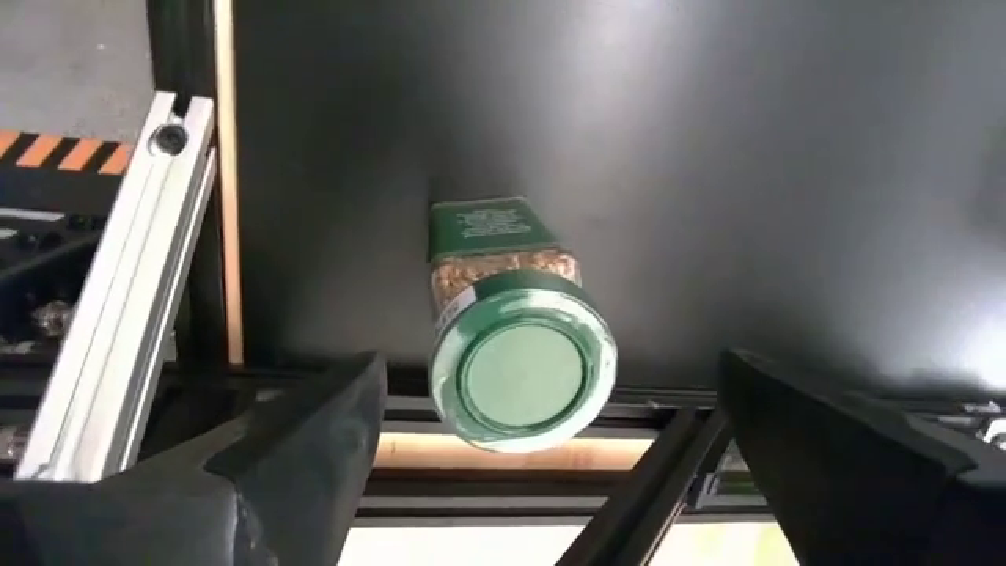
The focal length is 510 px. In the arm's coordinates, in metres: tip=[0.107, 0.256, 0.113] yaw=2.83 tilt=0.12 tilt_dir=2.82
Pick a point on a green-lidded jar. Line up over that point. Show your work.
Green-lidded jar: at (522, 370)
Going straight down, the gripper lands at: (551, 353)
Offset right in the picture ≈ -0.007 m
Offset up in the picture ≈ -0.004 m
Picture right, in the arm's axes = (cos(yaw), sin(yaw)) = (cos(2.83), sin(2.83)) = (-0.952, 0.307)
Picture up, in the arm's axes = (-sin(yaw), cos(yaw)) = (-0.307, -0.952)
Move = offset right · picture right + offset up · picture up = -0.007 · (-0.952, 0.307) + (-0.004) · (-0.307, -0.952) = (0.008, 0.002) m
Target = tip + move = (0.107, 0.256) + (0.008, 0.002) = (0.115, 0.258) m
Length of the move = √(0.008² + 0.002²) = 0.008 m
Lined up before moving (within 0.02 m)? 0.008 < 0.02, so yes
